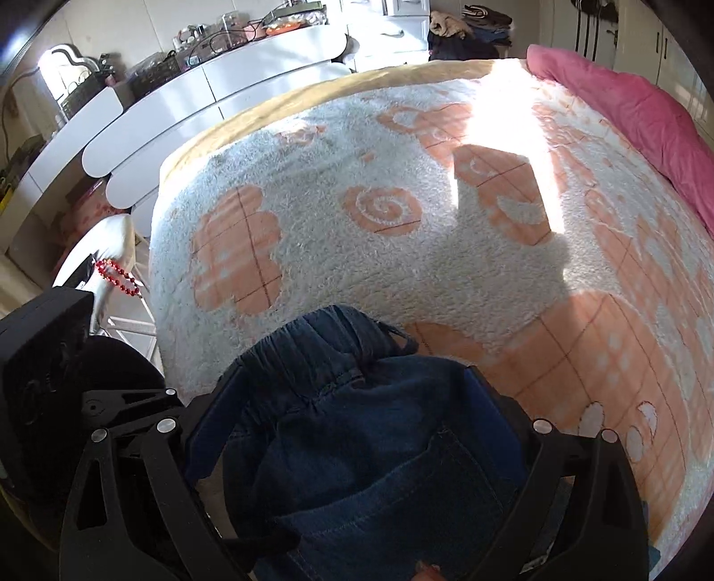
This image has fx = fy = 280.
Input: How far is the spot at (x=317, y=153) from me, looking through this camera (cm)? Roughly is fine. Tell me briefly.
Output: 27 cm, roughly.
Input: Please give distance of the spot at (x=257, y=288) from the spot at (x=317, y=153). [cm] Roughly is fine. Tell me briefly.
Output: Roughly 17 cm in a straight line.
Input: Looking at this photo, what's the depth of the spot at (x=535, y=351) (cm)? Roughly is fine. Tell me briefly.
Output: Close to 15 cm.
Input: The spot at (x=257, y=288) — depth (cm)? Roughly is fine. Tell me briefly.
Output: About 19 cm from the camera.
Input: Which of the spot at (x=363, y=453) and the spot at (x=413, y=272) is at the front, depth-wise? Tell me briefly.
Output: The closer one is the spot at (x=363, y=453).
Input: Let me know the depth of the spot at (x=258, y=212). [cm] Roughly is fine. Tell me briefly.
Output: Close to 23 cm.
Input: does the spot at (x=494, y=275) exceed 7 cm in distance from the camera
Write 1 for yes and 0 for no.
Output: 1
